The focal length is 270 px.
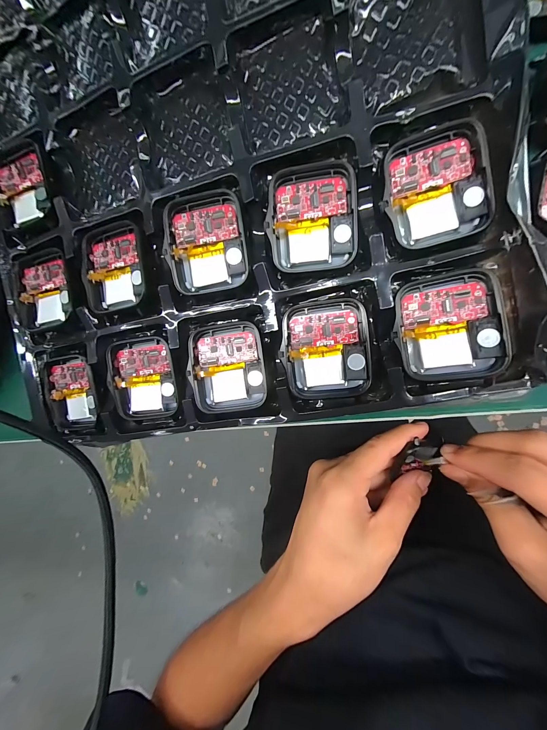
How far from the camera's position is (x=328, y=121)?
0.381ft

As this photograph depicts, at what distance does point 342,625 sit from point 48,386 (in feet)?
1.023

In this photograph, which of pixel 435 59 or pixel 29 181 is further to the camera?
pixel 29 181

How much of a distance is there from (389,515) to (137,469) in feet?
3.266

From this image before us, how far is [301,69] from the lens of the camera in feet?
0.375

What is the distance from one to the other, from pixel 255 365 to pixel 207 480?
36.32 inches

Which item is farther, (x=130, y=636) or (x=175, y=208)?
(x=130, y=636)

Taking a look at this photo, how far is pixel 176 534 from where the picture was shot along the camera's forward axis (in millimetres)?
966

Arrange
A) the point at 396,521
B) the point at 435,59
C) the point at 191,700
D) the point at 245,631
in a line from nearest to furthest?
the point at 435,59
the point at 396,521
the point at 245,631
the point at 191,700

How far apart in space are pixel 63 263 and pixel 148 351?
0.067 metres

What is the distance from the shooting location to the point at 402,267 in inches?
4.41

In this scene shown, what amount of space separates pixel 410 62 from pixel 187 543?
1204mm

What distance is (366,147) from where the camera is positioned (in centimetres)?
10.8

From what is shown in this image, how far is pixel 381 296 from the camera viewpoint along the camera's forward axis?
11.4 cm

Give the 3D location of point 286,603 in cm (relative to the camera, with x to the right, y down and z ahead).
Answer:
(0.9, 16.3, 18.5)

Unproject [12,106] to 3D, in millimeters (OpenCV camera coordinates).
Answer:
(-153, -151, 159)

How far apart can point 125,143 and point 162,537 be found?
1.172 meters

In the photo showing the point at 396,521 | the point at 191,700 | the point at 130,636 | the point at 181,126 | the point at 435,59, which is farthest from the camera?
the point at 130,636

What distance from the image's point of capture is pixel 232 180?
0.392ft

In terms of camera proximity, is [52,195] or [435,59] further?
[52,195]

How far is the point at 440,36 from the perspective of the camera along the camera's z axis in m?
0.101

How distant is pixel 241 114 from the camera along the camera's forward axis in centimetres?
12.4

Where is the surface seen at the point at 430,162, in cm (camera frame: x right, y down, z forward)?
(6.3, -8.1, 10.9)
